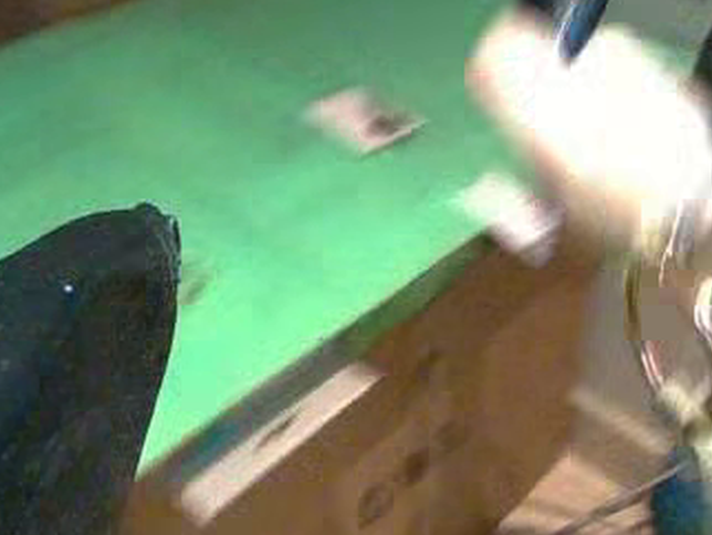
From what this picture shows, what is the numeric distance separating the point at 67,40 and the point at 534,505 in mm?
716

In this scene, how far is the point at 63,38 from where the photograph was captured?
0.801 m

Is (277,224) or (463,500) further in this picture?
(463,500)

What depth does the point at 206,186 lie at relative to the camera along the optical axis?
590 mm

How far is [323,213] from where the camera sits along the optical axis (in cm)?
56.7

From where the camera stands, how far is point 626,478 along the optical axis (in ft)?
3.545

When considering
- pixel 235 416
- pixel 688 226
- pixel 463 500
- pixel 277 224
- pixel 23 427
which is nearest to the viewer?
pixel 23 427

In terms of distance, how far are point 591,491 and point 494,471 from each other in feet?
0.611

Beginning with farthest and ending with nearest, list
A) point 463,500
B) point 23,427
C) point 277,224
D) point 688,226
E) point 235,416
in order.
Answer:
point 463,500, point 277,224, point 235,416, point 688,226, point 23,427

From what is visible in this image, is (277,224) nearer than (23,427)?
No

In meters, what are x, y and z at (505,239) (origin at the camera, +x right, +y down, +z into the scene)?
(0.096, -0.018, 0.568)

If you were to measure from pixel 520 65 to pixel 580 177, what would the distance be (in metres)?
0.022

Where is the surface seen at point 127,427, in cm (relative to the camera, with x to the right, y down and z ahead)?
(-2.2, 1.5, 8.8)

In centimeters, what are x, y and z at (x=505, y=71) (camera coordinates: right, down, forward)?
(2.5, -3.2, 14.4)

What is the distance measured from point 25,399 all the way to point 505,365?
794 mm

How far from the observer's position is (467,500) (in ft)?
3.056

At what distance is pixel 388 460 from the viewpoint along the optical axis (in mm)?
760

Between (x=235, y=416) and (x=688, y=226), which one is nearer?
(x=688, y=226)

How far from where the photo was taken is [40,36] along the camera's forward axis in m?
0.807

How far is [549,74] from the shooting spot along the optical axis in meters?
0.143

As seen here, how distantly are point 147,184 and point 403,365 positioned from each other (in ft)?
0.770

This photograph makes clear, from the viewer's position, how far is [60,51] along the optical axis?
2.582 ft
